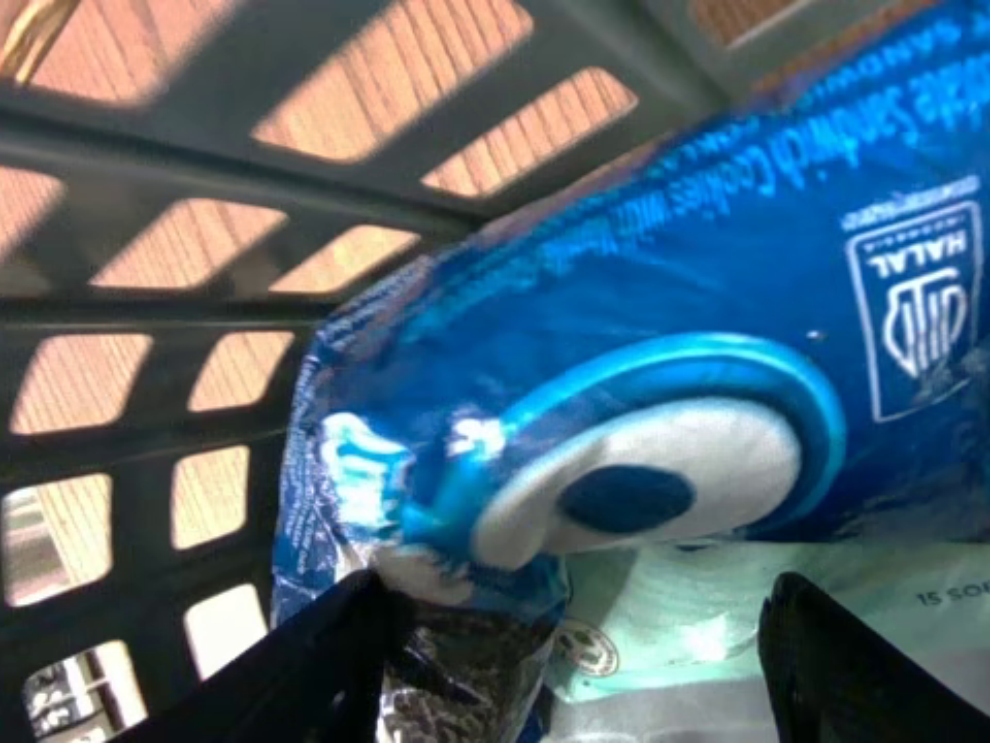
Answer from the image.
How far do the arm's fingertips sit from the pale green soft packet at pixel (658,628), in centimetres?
1.8
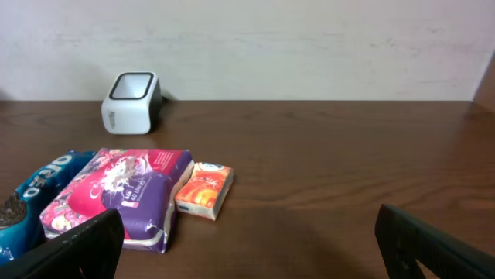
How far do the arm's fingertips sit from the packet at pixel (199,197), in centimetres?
20.4
